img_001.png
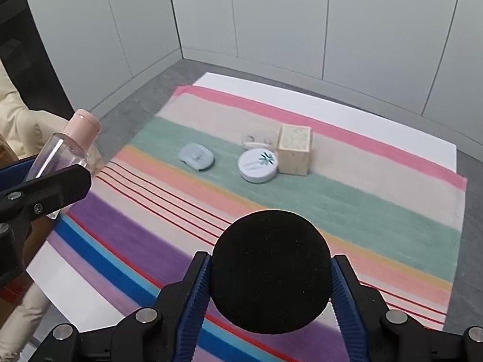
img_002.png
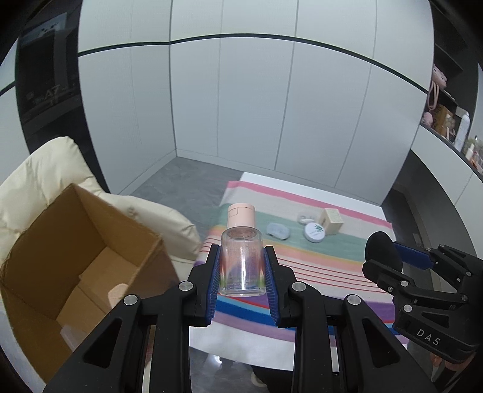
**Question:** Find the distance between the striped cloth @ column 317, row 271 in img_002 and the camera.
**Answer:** 36.8 centimetres from the camera.

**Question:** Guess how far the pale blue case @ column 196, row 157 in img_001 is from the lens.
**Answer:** It's 42.9 centimetres away.

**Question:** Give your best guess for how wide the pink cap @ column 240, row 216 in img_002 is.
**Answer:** Something like 1.9 centimetres.

